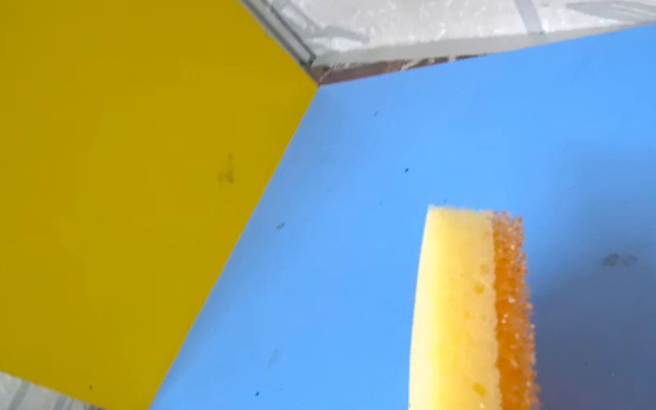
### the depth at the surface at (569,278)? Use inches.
About 6.4 in.

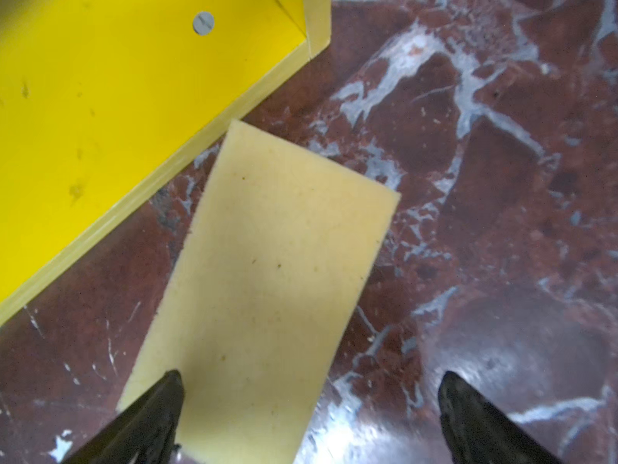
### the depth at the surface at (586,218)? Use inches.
About 4.2 in.

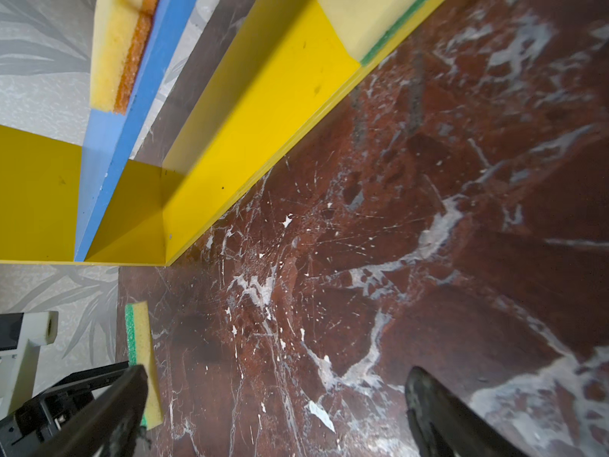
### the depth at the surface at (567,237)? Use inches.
About 5.4 in.

